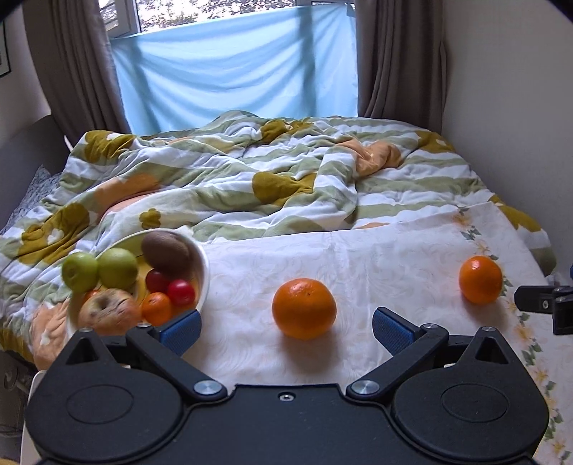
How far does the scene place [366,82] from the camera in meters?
1.085

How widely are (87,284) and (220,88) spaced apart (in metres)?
1.306

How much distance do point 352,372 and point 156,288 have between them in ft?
0.710

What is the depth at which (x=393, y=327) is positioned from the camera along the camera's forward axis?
0.114 metres

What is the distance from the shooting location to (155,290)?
264mm

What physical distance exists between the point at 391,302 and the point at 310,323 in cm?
9.8

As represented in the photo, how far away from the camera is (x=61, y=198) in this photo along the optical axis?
0.725 m

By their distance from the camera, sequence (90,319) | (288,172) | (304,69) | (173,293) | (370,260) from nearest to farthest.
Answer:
(90,319) < (173,293) < (370,260) < (288,172) < (304,69)

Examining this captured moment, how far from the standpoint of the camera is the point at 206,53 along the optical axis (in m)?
1.043

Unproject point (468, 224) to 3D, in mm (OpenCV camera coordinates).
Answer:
(273, -38, 331)

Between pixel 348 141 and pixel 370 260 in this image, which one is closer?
pixel 370 260

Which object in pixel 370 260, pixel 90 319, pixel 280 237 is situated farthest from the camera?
pixel 280 237

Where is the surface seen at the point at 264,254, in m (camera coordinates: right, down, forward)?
(-0.027, 0.005, 0.322)

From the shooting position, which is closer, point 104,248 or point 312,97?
point 104,248

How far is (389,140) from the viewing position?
2.755 feet

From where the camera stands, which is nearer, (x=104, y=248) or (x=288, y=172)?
(x=104, y=248)

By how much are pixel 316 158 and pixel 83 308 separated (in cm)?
76.1

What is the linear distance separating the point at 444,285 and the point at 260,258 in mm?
219

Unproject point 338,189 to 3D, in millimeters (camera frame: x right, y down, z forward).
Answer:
(122, -143, 613)

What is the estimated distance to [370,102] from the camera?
3.798 feet

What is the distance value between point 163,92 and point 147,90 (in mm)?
105

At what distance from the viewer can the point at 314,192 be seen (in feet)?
1.933

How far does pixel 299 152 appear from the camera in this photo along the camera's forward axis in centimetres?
87.0
